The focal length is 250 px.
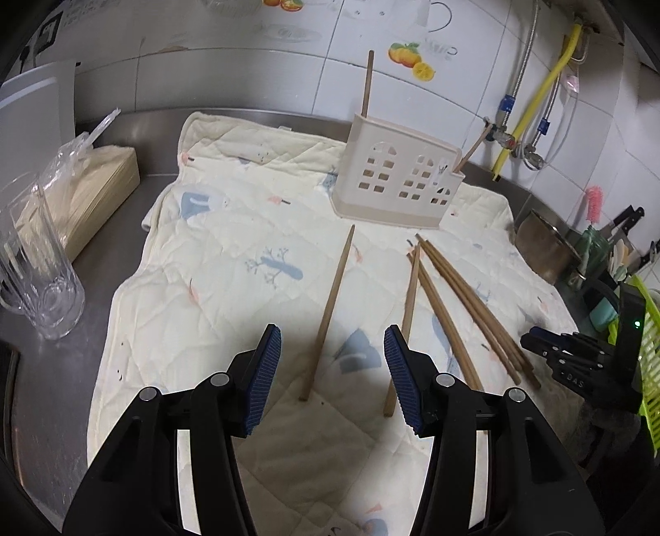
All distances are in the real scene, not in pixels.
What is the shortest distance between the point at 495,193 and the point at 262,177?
0.537 metres

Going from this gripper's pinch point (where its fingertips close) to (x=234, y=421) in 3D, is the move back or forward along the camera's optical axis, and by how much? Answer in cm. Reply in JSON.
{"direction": "back", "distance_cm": 7.0}

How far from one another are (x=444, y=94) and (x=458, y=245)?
298 millimetres

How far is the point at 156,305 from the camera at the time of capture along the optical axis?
0.174 m

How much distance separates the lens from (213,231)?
0.263 m

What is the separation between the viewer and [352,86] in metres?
0.352

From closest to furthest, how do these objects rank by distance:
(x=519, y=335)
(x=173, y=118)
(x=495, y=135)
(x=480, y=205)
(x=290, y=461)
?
1. (x=290, y=461)
2. (x=519, y=335)
3. (x=173, y=118)
4. (x=495, y=135)
5. (x=480, y=205)

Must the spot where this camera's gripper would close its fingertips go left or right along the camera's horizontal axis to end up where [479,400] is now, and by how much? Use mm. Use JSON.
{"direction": "right", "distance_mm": 47}

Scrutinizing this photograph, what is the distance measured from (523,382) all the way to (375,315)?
0.196 m

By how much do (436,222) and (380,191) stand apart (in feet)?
0.439

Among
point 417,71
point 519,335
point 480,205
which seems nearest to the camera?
point 519,335

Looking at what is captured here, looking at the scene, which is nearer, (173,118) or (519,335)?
(519,335)

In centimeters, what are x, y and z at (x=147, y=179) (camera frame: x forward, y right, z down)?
(33.8, -32.1, -15.2)

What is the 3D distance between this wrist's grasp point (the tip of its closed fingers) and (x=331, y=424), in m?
0.077

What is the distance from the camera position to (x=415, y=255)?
320 millimetres

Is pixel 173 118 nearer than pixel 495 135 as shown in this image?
Yes

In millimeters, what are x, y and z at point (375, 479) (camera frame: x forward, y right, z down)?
(124, 29, 143)

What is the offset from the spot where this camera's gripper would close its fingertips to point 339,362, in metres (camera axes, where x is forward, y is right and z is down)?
(0.061, 0.006, 0.041)

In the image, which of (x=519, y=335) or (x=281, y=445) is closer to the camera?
(x=281, y=445)

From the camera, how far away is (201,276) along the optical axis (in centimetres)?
21.7

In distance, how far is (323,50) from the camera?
0.299 meters

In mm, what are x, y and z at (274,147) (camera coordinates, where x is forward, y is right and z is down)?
(358, -91, -185)

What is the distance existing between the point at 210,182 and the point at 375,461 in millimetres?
383

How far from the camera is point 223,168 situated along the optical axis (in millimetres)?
350

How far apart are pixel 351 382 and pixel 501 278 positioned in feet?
1.058

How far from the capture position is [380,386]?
18.3 centimetres

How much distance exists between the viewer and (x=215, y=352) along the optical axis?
0.169m
